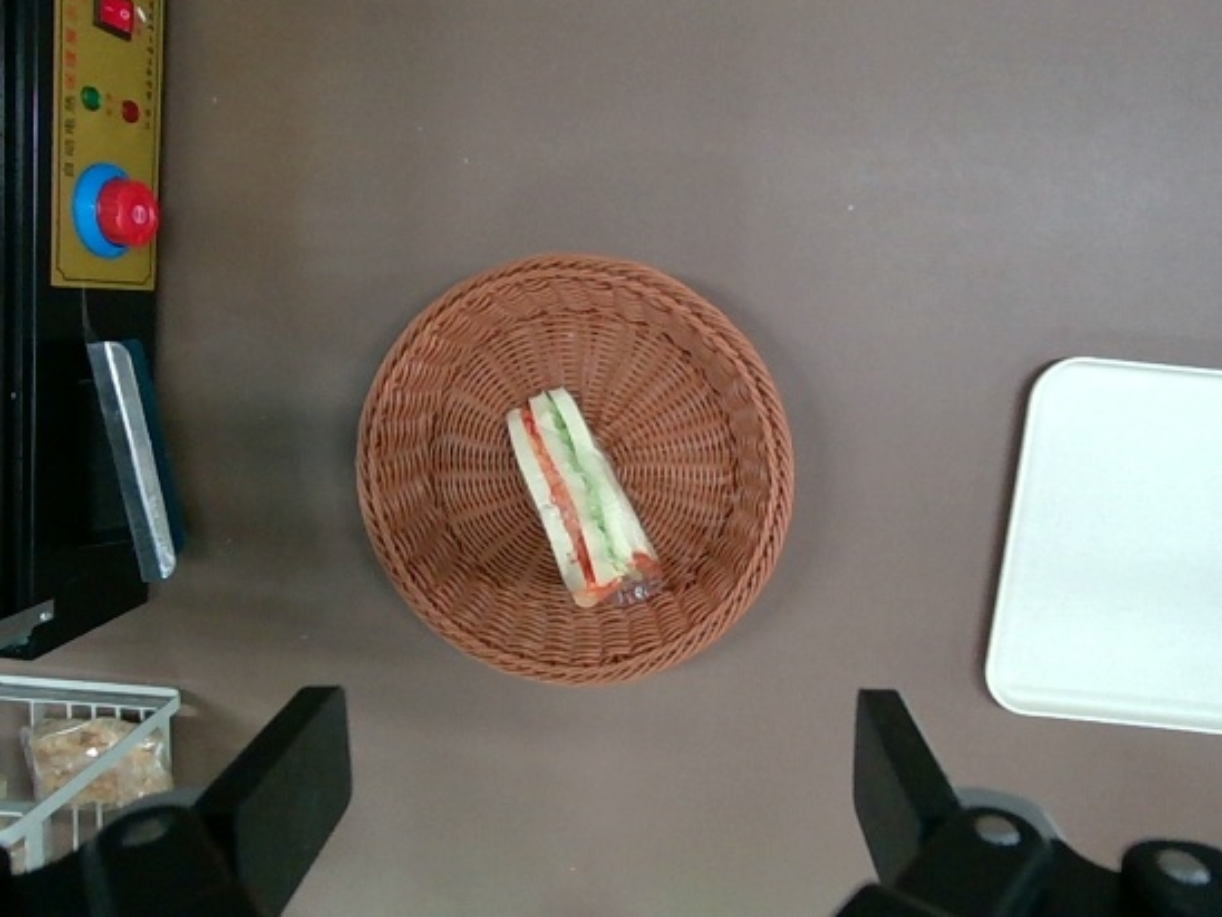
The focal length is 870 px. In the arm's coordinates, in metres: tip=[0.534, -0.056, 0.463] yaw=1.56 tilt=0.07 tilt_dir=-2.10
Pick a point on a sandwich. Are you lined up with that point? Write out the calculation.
Sandwich: pixel (587, 498)
Spot straight below the gripper: (690, 415)
Error right in the image ≈ -0.062 m
Error up in the image ≈ -0.042 m
Image right, in the arm's axes = (cos(yaw), sin(yaw)) = (cos(1.56), sin(1.56)) = (0.011, 1.000)
Image up, in the arm's axes = (-sin(yaw), cos(yaw)) = (-1.000, 0.011)
Move = error right × image right + error up × image up = -0.062 × (0.011, 1.000) + (-0.042) × (-1.000, 0.011) = (0.041, -0.062) m
New position = tip + move = (0.534, -0.056) + (0.041, -0.062) = (0.575, -0.118) m
Distance to move = √(0.041² + (-0.062)²) = 0.074 m
Lined up (within 0.02 m)? 0.074 ≥ 0.02, so no
